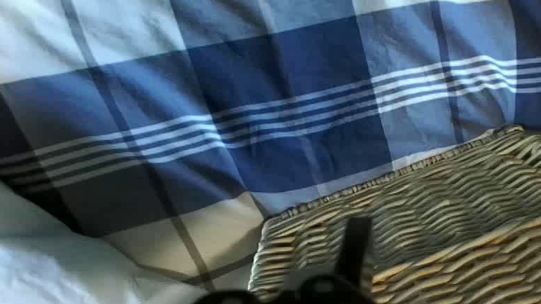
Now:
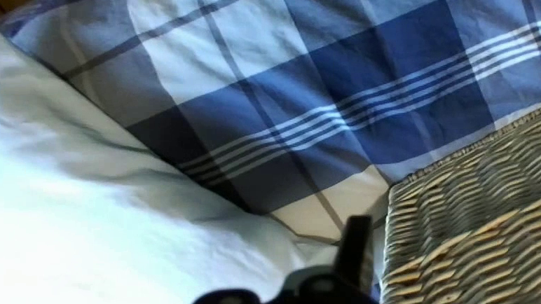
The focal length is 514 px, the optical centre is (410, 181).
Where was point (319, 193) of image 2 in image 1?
[175, 218]
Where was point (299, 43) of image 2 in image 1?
[176, 35]
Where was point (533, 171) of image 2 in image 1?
[430, 220]
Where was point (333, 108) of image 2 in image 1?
[208, 119]
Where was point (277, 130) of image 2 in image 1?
[131, 135]
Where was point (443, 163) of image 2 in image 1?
[330, 200]
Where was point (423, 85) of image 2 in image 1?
[319, 109]
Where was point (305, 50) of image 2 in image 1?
[182, 46]
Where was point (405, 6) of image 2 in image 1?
[310, 18]
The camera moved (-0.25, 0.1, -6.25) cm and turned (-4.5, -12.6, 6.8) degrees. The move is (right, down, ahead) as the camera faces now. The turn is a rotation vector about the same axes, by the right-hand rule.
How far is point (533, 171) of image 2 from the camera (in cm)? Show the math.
Match in image 1: (430, 220)
Lens distortion: small
With the camera's turn undone = (430, 220) rotated by (4.5, 12.6, -6.8) degrees = (548, 171)
Parallax in x = 548 - 533 = 15 px
Pixels from centre = 548 - 410 = 138 px
Depth = (focal length × move right - pixels from centre × move ahead) / parallax = (514 × (-0.25) - 138 × (-6.25)) / 15 = (-128.5 - (-862.5)) / 15 = 734 / 15 = 48.9 cm
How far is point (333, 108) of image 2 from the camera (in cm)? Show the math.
Match in image 1: (208, 119)
Lens distortion: small
With the camera's turn undone = (208, 119) rotated by (4.5, 12.6, -6.8) degrees = (321, 99)
Parallax in x = 321 - 333 = -12 px
Pixels from centre = 321 - 410 = -89 px
Depth = (focal length × move right - pixels from centre × move ahead) / parallax = (514 × (-0.25) - (-89) × (-6.25)) / (-12) = (-128.5 - 556.25) / (-12) = -684.75 / (-12) = 57.1 cm
